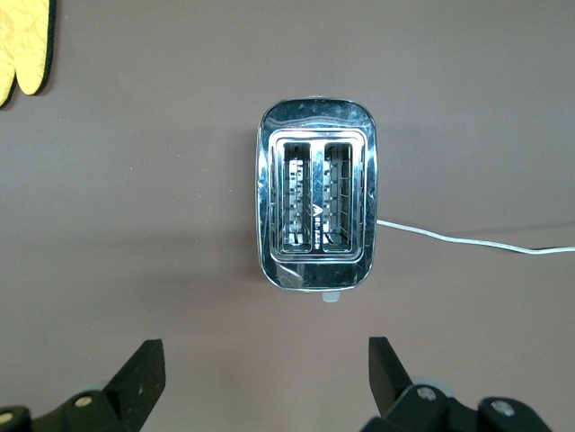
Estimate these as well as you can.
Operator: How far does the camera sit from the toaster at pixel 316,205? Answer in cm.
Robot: 44.0
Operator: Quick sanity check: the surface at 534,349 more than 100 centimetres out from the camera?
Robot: no
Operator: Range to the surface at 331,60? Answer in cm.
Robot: 59.3
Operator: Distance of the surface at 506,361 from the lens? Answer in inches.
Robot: 25.7
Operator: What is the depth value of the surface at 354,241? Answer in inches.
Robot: 17.7
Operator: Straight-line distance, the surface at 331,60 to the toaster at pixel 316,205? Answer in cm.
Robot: 29.8
